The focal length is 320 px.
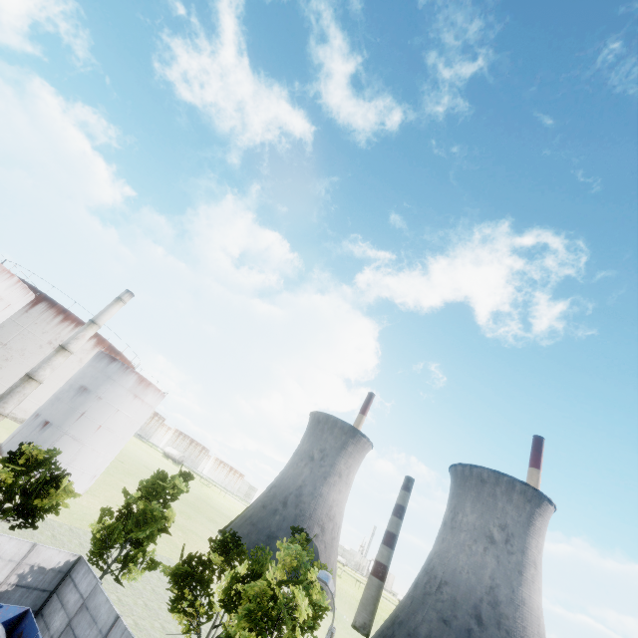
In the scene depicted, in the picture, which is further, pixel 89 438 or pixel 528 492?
pixel 528 492

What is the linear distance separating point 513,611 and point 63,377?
347ft

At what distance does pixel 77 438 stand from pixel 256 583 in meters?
41.8

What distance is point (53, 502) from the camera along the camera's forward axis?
758 inches

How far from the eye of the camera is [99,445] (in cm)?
4616

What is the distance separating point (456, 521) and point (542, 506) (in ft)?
65.7

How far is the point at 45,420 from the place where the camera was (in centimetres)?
4419

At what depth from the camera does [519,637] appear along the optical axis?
59594 millimetres

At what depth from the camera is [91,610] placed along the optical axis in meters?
16.6

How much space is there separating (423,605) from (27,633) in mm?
77776

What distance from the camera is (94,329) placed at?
4503cm

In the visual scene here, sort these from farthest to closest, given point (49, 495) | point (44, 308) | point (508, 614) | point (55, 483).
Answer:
point (44, 308) → point (508, 614) → point (55, 483) → point (49, 495)

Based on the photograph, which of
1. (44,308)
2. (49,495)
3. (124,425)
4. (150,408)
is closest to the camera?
(49,495)

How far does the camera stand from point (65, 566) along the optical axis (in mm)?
18672

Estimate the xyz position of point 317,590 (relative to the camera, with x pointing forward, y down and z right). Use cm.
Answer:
(1543, 1314, -7)

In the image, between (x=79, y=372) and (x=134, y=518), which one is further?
(x=79, y=372)

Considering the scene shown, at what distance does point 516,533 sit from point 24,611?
87.1m

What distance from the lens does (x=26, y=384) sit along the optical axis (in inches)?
1559

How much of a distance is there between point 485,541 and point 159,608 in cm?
6987

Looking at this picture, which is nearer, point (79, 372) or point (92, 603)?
point (92, 603)

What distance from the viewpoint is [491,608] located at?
62094mm

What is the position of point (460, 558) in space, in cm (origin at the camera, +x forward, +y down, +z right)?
(7012, 5270, 3101)

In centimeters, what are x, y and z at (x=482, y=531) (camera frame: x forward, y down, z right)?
(7188, 4795, 3695)
